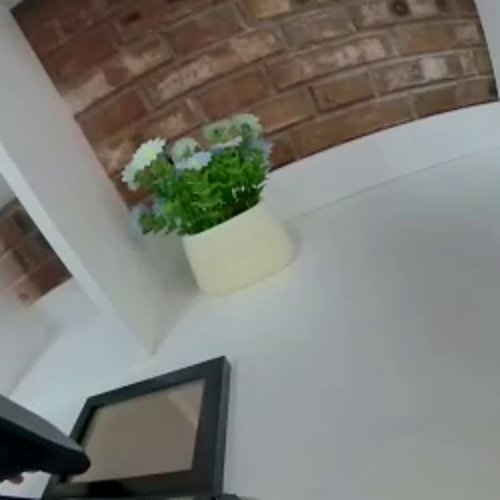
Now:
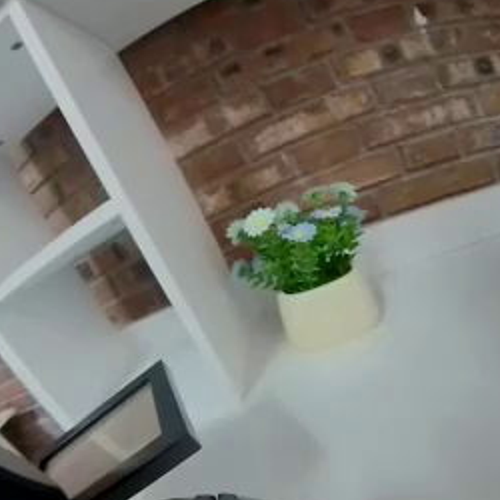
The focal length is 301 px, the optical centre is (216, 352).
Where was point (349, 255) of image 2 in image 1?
[256, 189]
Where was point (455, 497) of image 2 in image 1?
[387, 426]
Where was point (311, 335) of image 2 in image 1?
[218, 276]
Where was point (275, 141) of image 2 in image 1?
[178, 87]
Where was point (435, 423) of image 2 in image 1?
[356, 348]
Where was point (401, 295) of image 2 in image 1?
[317, 232]
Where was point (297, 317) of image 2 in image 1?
[202, 259]
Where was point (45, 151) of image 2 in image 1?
out of view
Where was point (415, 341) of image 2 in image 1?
[331, 271]
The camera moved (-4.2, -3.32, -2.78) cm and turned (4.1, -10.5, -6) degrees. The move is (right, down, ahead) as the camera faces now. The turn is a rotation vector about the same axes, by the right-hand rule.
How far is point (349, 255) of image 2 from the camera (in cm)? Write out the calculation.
Same point in image 1: (256, 189)
Lens distortion: too large to triangulate
Depth ≈ 34.3 cm
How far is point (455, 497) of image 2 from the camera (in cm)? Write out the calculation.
Same point in image 1: (387, 426)
Lens distortion: too large to triangulate
Depth ≈ 15.6 cm
